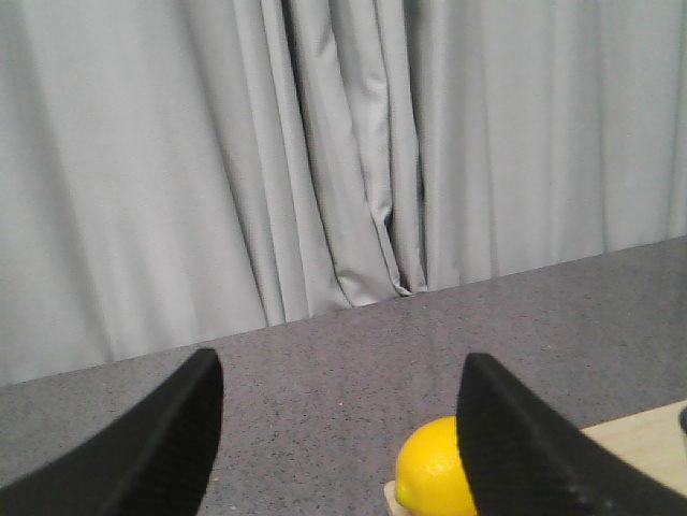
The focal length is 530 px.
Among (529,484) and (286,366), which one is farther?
(286,366)

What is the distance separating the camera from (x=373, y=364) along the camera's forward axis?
60.3 cm

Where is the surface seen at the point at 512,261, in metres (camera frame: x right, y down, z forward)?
(0.257, 0.038, 0.809)

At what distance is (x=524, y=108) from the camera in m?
0.74

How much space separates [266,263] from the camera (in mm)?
694

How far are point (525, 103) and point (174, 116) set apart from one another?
46.8cm

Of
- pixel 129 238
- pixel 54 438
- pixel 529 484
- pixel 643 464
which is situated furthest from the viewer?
pixel 129 238

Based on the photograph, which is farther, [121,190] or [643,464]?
[121,190]

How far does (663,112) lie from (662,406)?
1.525ft

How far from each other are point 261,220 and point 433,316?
25.5 centimetres

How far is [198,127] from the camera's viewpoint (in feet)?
2.01

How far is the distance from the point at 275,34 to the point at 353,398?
0.40 meters

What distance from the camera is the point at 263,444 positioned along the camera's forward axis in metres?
0.50

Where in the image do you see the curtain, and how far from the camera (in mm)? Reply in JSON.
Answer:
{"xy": [323, 161], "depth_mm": 657}

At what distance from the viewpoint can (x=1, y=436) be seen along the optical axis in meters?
0.55

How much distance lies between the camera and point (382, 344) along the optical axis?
0.64 meters

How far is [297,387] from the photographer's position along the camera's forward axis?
22.76 inches

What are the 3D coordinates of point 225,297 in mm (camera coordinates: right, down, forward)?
(-153, 78, 685)
